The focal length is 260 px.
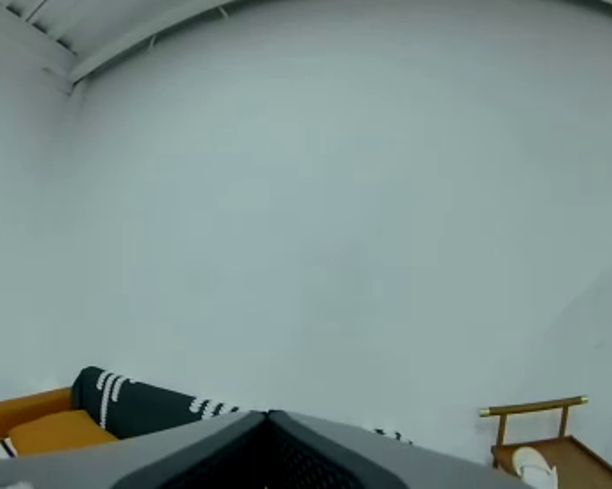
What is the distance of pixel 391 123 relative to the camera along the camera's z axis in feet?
3.20

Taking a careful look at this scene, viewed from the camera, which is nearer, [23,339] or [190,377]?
[190,377]

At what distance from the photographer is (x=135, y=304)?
1.06 metres

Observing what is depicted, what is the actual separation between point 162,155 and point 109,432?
1381mm

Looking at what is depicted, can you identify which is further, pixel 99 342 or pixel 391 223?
pixel 99 342

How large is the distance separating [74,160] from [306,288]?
1.81m

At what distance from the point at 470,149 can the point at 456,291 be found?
50.9 cm

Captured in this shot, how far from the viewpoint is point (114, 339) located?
1046 millimetres

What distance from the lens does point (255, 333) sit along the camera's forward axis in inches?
36.11

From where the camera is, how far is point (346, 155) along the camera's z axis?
98.8cm

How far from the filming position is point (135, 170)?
4.026ft

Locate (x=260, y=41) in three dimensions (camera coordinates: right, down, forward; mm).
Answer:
(-202, -1060, 1218)

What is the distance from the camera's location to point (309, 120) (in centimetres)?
105.4

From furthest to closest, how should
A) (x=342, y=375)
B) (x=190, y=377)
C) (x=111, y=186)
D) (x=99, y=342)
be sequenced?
1. (x=111, y=186)
2. (x=99, y=342)
3. (x=190, y=377)
4. (x=342, y=375)

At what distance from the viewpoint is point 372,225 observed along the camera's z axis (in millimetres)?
915

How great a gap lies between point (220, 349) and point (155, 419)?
0.43 meters

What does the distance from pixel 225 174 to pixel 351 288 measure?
2.274ft

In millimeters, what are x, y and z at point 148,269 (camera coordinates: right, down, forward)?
(-719, 98, 1081)

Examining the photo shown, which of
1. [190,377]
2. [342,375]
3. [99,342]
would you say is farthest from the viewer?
[99,342]

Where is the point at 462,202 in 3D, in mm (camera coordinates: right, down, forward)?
(531, -152, 865)

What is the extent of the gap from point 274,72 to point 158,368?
144.6 centimetres

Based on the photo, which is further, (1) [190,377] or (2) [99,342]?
(2) [99,342]

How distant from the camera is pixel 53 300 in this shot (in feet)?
3.96
